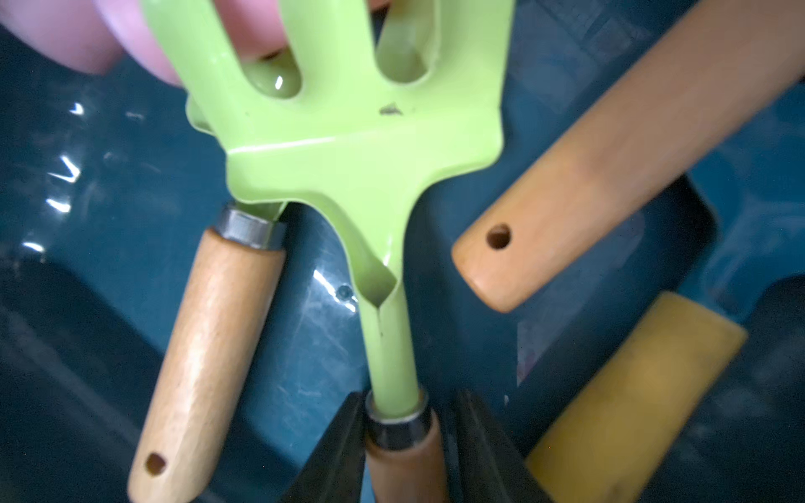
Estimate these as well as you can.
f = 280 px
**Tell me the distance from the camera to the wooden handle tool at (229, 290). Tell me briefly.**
The depth is 0.076 m.

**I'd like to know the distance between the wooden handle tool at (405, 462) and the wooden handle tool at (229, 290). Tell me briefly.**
Somewhere around 0.063 m.

